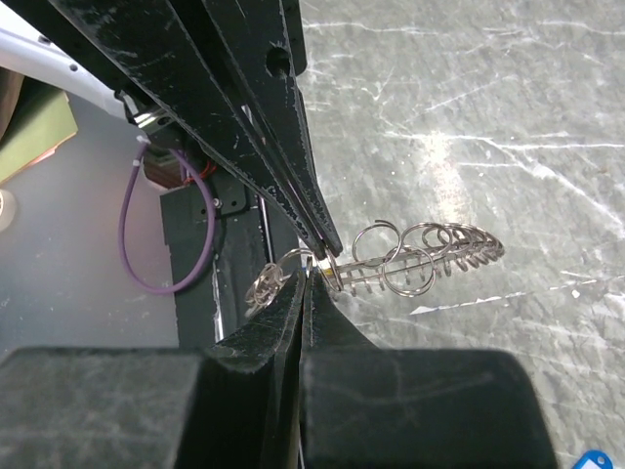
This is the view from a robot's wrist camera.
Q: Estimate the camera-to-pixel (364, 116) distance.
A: 0.441 m
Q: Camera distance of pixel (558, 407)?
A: 0.338 m
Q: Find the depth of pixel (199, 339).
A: 0.429 m
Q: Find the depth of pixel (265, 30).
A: 0.105 m
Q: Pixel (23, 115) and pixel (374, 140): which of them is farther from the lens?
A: pixel (23, 115)
